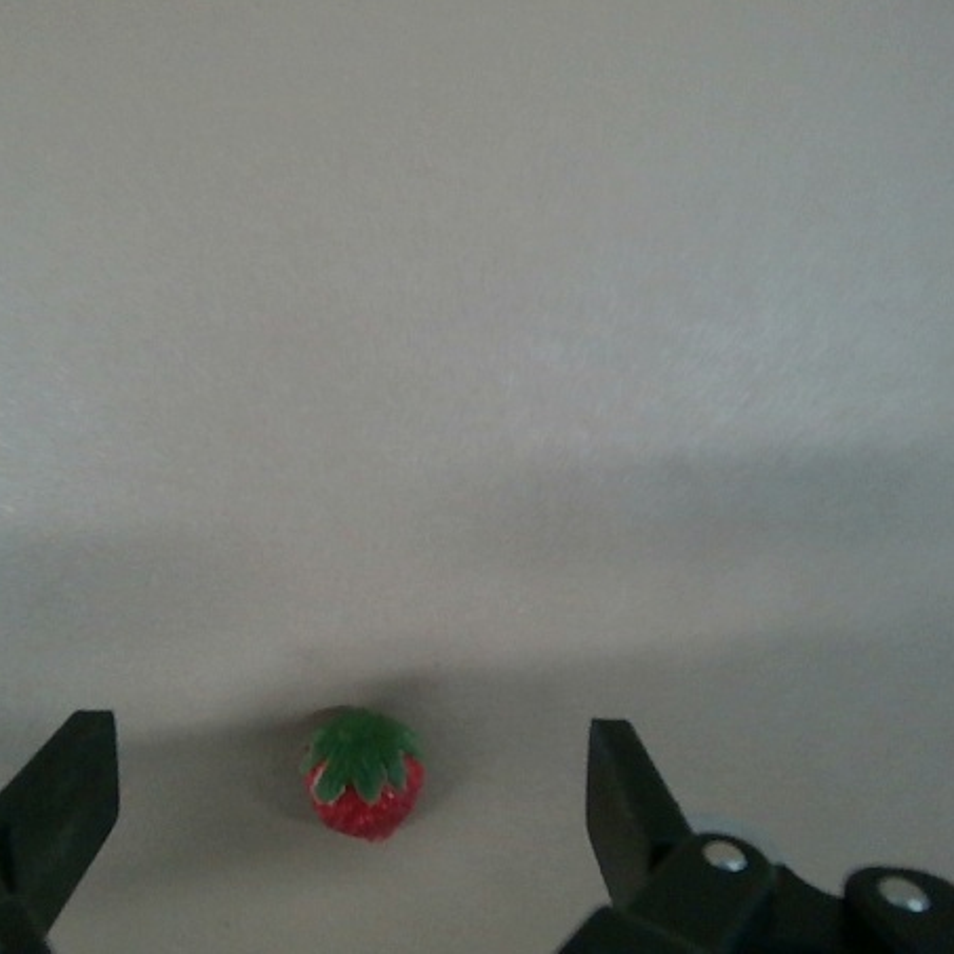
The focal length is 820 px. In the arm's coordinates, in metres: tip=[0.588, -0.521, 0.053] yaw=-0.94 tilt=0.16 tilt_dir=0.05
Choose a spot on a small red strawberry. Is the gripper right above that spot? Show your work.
Small red strawberry: at (363, 769)
Where the gripper would land: (348, 697)
Gap right in the picture ≈ 0.003 m
Gap up in the picture ≈ -0.013 m
Picture right, in the arm's axes = (cos(yaw), sin(yaw)) = (cos(-0.94), sin(-0.94)) = (0.590, -0.808)
Picture up, in the arm's axes = (-sin(yaw), cos(yaw)) = (0.808, 0.590)
Move = gap right × picture right + gap up × picture up = 0.003 × (0.590, -0.808) + (-0.013) × (0.808, 0.590) = (-0.009, -0.010) m
Goal = tip + move = (0.588, -0.521) + (-0.009, -0.010) = (0.579, -0.531) m
Length of the move = √((-0.009)² + (-0.010)²) = 0.013 m
Lined up (within 0.02 m)? 0.013 < 0.02, so yes
